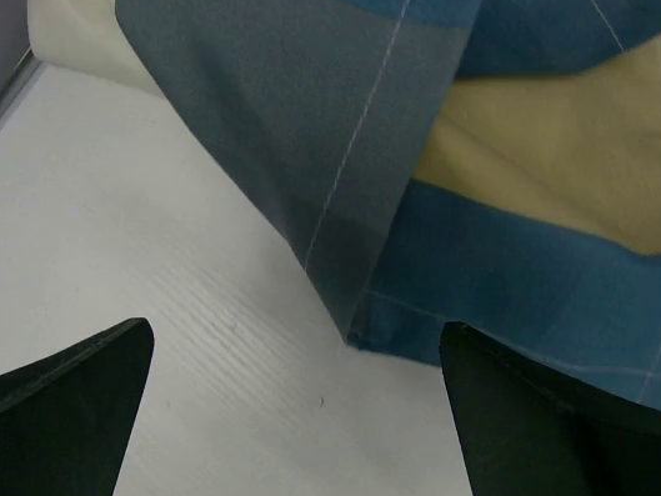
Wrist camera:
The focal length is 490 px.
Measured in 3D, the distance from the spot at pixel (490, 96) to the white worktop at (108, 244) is 18 cm.
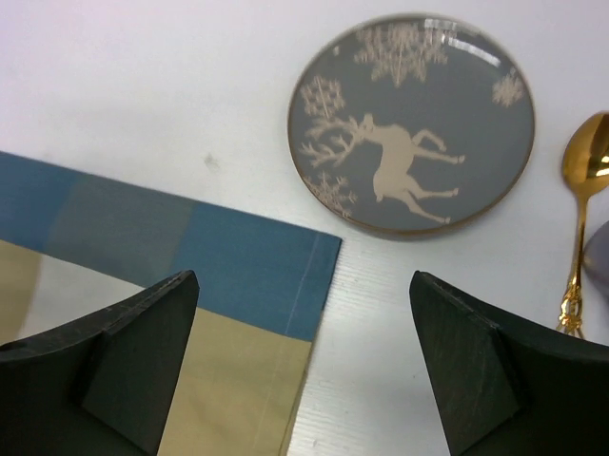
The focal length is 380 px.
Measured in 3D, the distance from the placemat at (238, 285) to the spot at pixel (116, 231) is 14 cm.
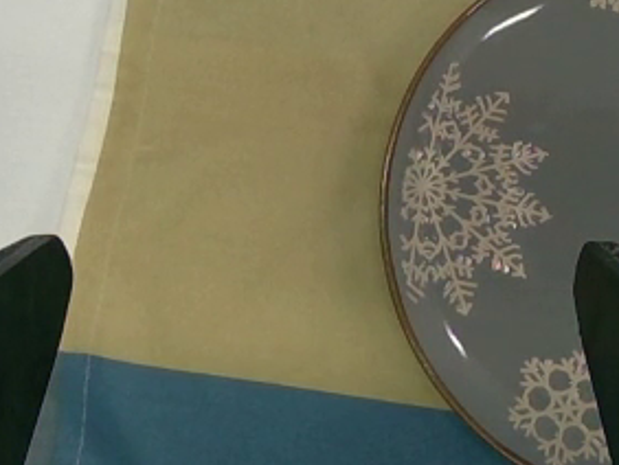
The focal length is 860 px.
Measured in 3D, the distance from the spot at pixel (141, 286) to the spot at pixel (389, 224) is 10 cm.
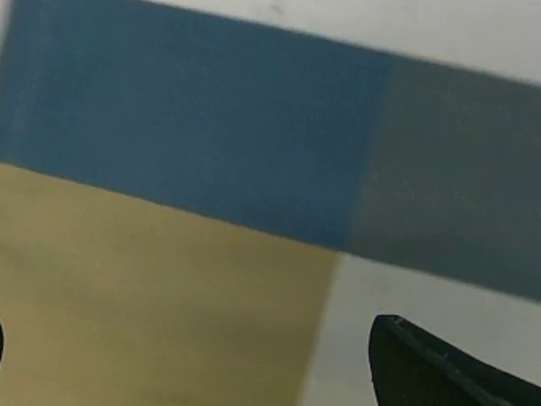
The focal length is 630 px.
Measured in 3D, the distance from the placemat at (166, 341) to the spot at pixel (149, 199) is 7 cm.
